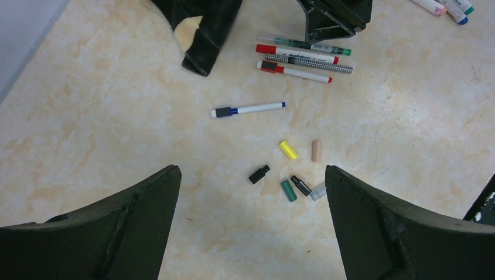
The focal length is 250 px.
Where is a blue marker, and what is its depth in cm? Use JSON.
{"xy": [224, 112], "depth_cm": 37.6}
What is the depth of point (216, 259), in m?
0.377
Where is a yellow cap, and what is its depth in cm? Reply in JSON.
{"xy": [284, 145], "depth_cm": 36.7}
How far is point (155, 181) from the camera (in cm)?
11.3
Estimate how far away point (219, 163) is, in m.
0.385
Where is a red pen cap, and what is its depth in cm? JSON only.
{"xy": [263, 49], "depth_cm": 37.9}
